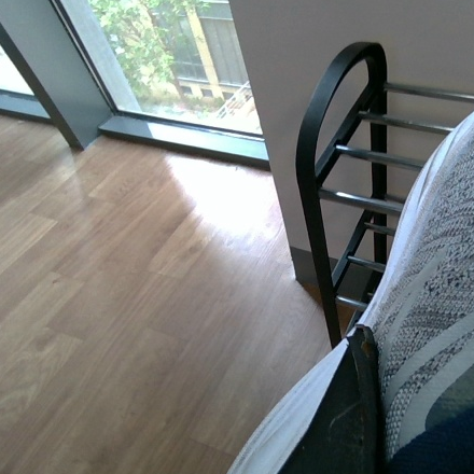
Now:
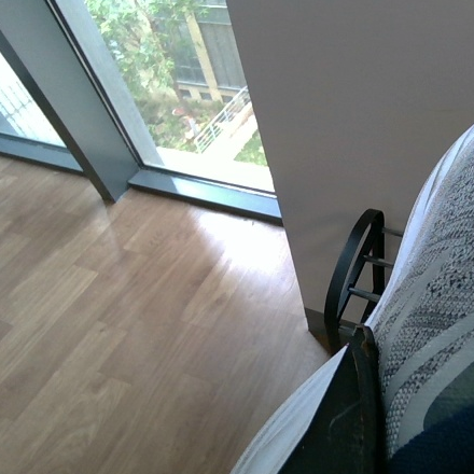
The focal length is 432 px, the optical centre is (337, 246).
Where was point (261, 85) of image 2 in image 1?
[262, 80]
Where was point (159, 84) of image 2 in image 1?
[159, 79]
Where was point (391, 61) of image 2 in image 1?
[394, 57]
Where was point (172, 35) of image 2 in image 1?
[173, 29]
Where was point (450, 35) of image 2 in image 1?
[454, 30]
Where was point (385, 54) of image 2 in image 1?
[387, 50]
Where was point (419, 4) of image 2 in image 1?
out of view
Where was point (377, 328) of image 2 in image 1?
on the gripper
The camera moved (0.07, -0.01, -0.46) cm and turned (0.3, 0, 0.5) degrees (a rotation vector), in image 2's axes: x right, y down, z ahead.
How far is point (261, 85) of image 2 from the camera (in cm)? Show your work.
In image 1: (262, 80)
Lens distortion: small
Without the rotation = (262, 80) rotated by (-0.3, 0, -0.5) degrees = (261, 83)
Disparity in y = 83 - 85 = -2 px, too small to triangulate
Depth ~ 56.9 cm
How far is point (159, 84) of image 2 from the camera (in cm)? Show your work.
In image 1: (159, 79)
Lens distortion: small
Without the rotation = (159, 79) rotated by (-0.3, 0, -0.5) degrees = (158, 83)
Disparity in x = 158 - 159 = -1 px, too small to triangulate
Depth ~ 137.2 cm
